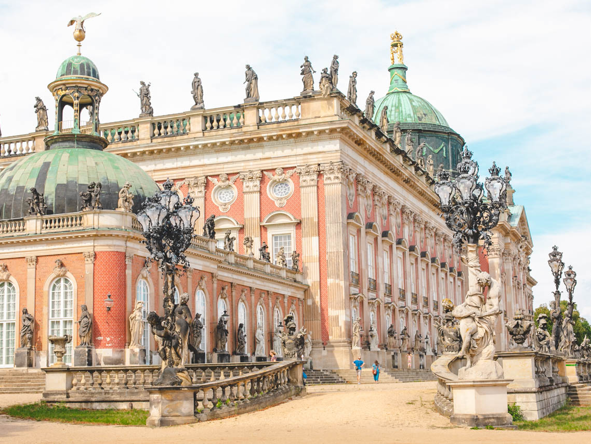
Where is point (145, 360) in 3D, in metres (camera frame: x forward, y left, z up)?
(31.64, 5.41, -5.02)

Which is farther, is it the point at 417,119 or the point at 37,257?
the point at 417,119

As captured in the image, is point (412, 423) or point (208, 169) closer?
point (412, 423)

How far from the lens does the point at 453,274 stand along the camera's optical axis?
232 ft

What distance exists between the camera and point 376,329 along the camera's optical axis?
4915 centimetres

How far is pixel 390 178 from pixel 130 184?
22822mm

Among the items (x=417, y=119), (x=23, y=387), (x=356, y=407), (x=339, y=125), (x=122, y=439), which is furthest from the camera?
(x=417, y=119)

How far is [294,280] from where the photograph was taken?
43.9 meters

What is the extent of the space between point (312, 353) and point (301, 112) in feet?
40.8

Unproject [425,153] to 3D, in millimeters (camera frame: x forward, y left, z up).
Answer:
(78442, -11629, 6094)

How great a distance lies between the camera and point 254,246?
46.4 meters

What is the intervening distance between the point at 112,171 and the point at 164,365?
17.1m

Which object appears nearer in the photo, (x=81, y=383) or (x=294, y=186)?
(x=81, y=383)

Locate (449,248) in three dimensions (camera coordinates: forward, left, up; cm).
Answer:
(7120, -1250, -215)

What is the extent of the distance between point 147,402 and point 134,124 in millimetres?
28904

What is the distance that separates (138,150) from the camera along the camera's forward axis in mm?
48764

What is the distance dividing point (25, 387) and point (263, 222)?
20.1m

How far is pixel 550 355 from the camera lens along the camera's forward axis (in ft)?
83.3

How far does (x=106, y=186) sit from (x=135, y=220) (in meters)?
3.87

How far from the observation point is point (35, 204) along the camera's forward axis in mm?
32384

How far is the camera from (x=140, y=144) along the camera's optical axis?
160 feet

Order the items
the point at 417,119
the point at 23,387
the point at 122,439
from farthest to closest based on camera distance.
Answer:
1. the point at 417,119
2. the point at 23,387
3. the point at 122,439

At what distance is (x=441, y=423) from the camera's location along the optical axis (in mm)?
19112
